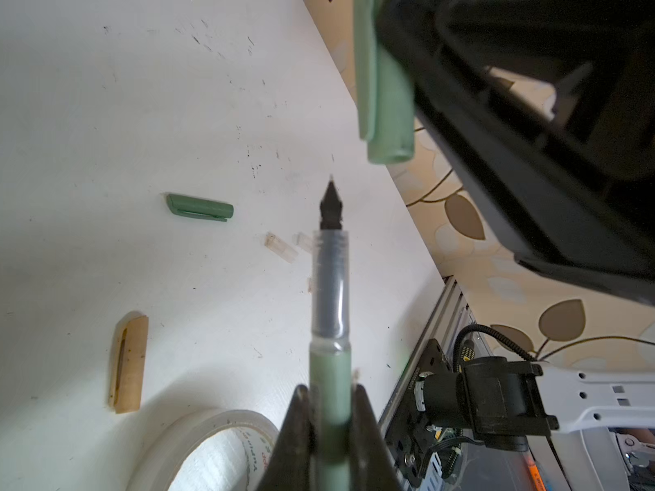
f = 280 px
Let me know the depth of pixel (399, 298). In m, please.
Looks like 0.447 metres.

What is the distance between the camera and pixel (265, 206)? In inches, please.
Roughly 12.6 inches from the viewpoint.

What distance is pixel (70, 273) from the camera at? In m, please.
Depth: 0.186 metres.

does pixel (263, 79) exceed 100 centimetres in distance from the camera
No.

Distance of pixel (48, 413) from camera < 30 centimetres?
Yes.

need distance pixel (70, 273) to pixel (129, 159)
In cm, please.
9.9 centimetres

